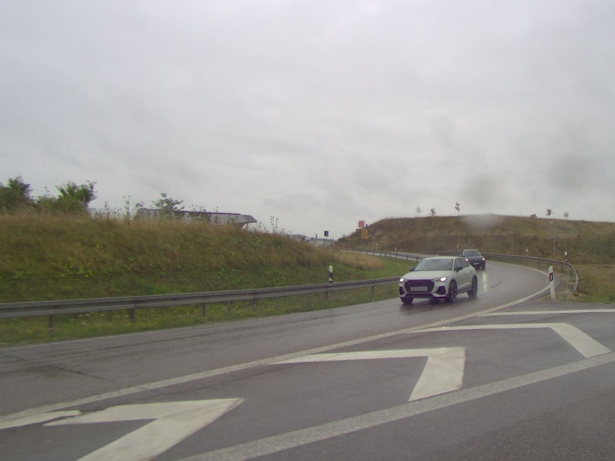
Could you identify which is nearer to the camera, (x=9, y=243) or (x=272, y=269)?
(x=9, y=243)

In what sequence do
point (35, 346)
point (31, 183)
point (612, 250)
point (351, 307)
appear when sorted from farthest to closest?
point (612, 250) > point (31, 183) > point (351, 307) > point (35, 346)

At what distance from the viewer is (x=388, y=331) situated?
31.3ft

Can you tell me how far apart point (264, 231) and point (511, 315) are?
1871cm

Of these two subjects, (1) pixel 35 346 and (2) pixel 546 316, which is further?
(2) pixel 546 316

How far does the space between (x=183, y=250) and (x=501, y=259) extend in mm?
40883

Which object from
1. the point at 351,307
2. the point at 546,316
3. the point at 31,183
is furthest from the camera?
the point at 31,183

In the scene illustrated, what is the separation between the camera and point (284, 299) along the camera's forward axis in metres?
19.8

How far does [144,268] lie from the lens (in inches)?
751

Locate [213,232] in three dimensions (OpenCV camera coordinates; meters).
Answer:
(-4.25, 0.13, 24.48)

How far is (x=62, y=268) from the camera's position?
17.1 metres

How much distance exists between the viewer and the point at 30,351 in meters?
9.05

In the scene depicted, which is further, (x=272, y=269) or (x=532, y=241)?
(x=532, y=241)

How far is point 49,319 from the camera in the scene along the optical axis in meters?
14.8

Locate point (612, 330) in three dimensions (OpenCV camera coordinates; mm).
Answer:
(5661, 1786, 9059)

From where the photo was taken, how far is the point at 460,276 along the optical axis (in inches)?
693

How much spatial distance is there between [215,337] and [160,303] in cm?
469

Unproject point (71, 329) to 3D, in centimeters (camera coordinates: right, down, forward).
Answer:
(-559, 230, 1303)

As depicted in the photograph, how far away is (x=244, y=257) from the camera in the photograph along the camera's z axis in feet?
76.7

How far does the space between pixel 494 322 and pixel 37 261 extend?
1370 centimetres

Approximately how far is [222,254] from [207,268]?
1.54m

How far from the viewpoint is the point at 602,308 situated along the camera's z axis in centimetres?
1240

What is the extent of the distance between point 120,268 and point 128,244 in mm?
1736
